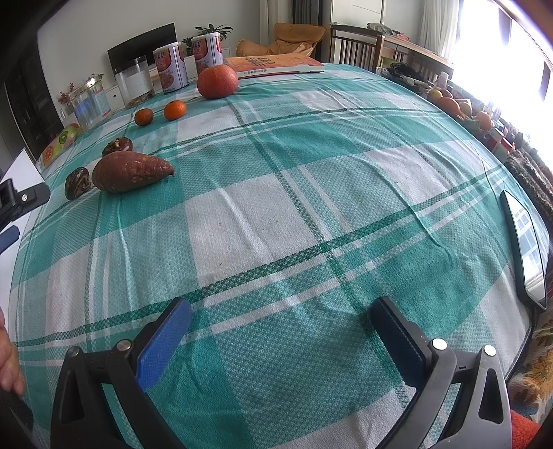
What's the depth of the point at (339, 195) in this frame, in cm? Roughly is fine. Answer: About 16 cm from the camera.
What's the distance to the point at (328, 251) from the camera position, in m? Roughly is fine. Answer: The camera is 0.13 m from the point at (328, 251).
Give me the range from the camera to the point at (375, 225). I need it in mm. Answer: Looks like 139 mm.
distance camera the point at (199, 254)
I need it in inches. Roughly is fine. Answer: Close to 5 in.
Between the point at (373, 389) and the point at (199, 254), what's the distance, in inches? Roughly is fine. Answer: Just about 5 in.
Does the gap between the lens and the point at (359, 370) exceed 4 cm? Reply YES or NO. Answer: YES
